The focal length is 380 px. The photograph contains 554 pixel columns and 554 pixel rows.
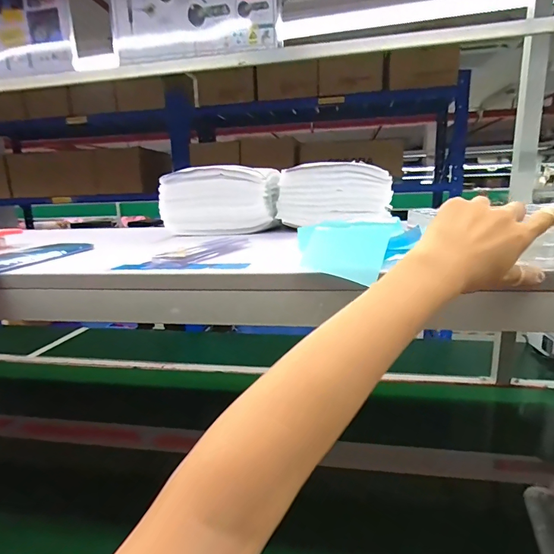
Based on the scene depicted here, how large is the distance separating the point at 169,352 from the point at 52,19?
1088 mm

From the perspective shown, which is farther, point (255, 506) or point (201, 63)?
point (201, 63)

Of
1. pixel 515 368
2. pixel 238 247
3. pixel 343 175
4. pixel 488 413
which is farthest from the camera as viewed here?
pixel 515 368

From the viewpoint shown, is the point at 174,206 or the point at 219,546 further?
the point at 174,206

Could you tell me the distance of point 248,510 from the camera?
0.590 feet

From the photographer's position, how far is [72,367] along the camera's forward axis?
1.360 m

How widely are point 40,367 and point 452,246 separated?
1.496 m

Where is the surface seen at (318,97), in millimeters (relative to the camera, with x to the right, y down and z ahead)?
(292, -1270, 2674)

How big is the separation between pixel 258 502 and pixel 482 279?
0.227m

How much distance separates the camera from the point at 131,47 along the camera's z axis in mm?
687

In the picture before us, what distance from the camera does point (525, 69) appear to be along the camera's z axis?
898 millimetres

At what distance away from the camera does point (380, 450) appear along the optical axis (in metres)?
0.812

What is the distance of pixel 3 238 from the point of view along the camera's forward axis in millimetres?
767

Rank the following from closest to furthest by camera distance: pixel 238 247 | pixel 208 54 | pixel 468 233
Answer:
pixel 468 233 → pixel 238 247 → pixel 208 54

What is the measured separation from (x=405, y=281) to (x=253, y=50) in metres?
0.579

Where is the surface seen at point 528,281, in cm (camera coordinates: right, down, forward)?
(21.7, 0.4, 32.6)

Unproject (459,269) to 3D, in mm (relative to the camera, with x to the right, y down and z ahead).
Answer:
(133, -5, 276)

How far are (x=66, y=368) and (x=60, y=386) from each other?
0.118 metres

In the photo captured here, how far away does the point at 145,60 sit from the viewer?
0.684m

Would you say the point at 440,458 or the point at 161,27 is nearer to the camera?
the point at 161,27

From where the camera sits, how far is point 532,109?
90.7 centimetres

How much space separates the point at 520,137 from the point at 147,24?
87.5 centimetres

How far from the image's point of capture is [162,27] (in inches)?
26.66
